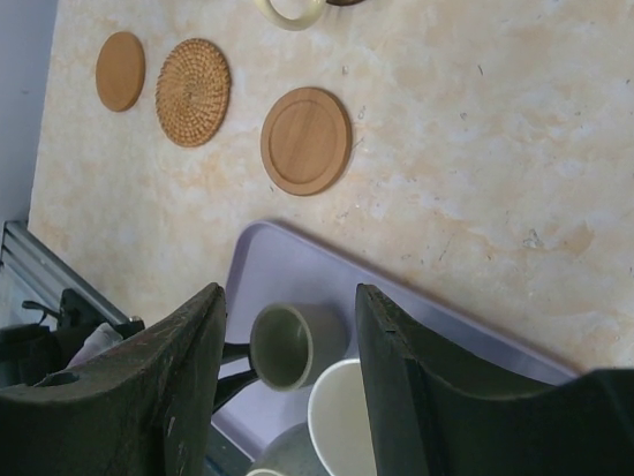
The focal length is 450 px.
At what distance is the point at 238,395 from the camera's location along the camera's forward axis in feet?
1.457

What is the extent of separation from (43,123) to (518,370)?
0.666 m

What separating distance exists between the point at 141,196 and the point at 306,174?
0.773ft

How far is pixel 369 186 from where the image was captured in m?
0.353

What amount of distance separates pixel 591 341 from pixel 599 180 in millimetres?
97

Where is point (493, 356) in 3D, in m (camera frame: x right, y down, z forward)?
(0.118, 0.079, 0.306)

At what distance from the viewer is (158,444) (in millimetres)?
76

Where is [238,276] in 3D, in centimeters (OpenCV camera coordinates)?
(-7.5, 3.6, 43.0)

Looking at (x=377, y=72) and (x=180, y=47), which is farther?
(x=180, y=47)

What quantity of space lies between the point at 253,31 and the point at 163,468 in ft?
1.312

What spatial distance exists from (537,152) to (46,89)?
63.7 cm

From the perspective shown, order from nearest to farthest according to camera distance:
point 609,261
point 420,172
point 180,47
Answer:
point 609,261, point 420,172, point 180,47

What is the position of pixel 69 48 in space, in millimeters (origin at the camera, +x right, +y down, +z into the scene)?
(-327, -250, 577)

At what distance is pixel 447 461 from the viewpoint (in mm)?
62

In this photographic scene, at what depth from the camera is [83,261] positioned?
591 mm

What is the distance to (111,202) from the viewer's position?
21.52 inches

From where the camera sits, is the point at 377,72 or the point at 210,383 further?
the point at 377,72

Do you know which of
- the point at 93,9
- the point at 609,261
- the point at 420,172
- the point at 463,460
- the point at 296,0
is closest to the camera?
the point at 463,460

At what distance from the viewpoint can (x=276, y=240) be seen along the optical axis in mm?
404

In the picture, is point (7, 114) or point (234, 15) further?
point (7, 114)

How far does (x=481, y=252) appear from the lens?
12.19 inches

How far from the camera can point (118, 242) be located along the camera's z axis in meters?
0.545
